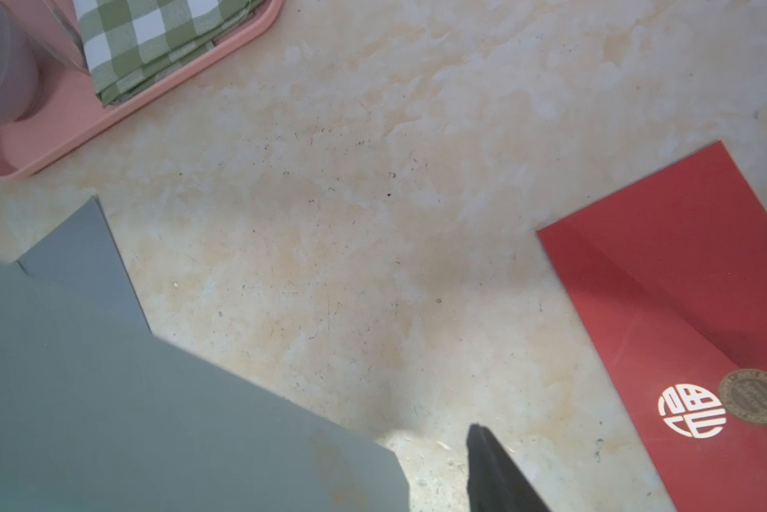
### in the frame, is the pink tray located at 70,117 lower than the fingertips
no

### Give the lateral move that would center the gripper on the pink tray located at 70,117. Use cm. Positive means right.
-27.2

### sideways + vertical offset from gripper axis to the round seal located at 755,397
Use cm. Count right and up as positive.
(19.1, -5.4)

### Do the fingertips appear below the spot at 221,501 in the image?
no

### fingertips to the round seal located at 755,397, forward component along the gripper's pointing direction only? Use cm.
6.0

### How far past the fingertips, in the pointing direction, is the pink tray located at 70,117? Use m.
0.231

